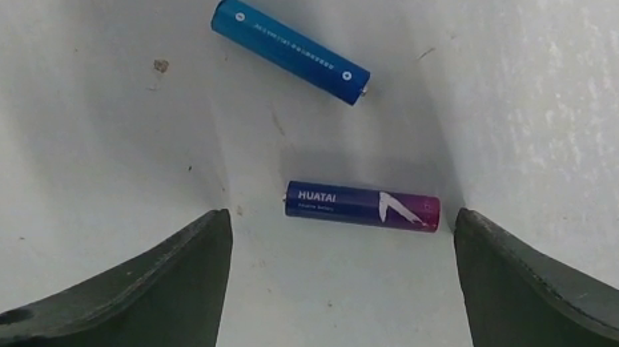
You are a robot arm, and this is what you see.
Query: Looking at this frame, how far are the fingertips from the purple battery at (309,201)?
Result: 0.011 metres
